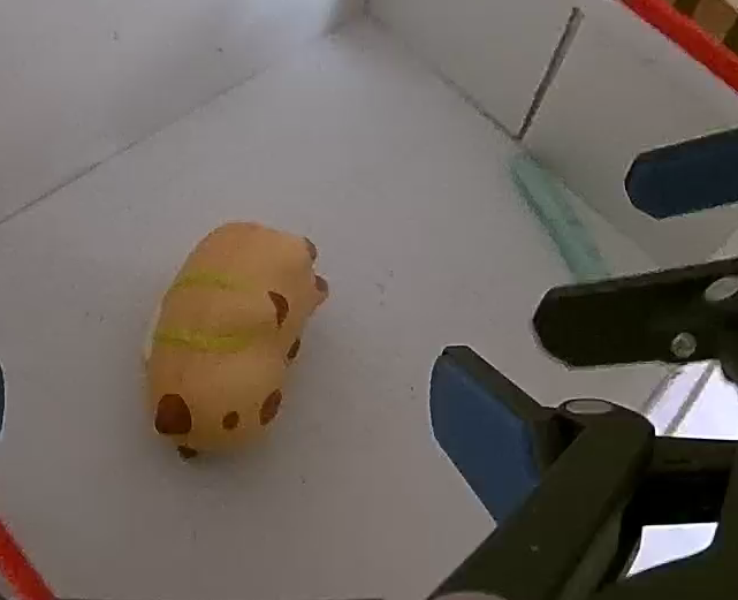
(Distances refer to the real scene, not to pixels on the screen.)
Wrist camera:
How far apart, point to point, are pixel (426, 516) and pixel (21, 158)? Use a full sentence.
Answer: In the real scene, pixel (426, 516) and pixel (21, 158) are separated by 19.1 cm, point to point.
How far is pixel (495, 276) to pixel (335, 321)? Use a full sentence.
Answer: The vector from pixel (495, 276) to pixel (335, 321) has a length of 6.9 cm.
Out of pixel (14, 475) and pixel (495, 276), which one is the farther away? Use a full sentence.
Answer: Of pixel (14, 475) and pixel (495, 276), the one farther from the camera is pixel (495, 276).
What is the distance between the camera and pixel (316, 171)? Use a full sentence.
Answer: Seen from the camera, pixel (316, 171) lies at a depth of 34.8 cm.
